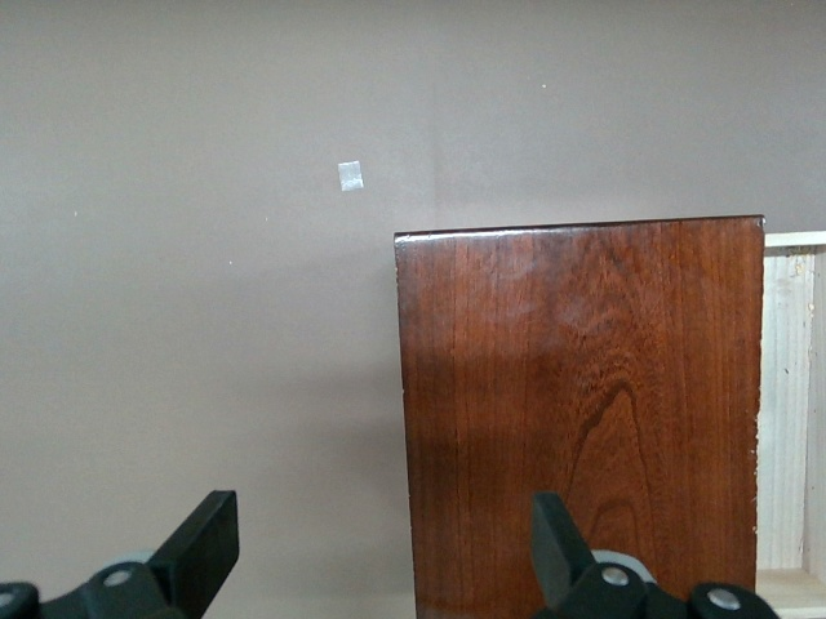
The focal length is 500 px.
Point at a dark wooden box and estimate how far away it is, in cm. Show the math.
Position in the image: (581, 413)
Opposite edges: (405, 424), (756, 417)
Apparent size = √((756 - 405)² + (424 - 417)²) = 351 px
Physical size ≈ 25.2 cm
Depth = focal length · physical size / apparent size = 500 · 25.2 / 351 = 35.9 cm
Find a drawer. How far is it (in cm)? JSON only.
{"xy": [787, 413], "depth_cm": 44.7}
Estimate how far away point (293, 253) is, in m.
0.56
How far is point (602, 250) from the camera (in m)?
0.34
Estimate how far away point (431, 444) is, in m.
0.36
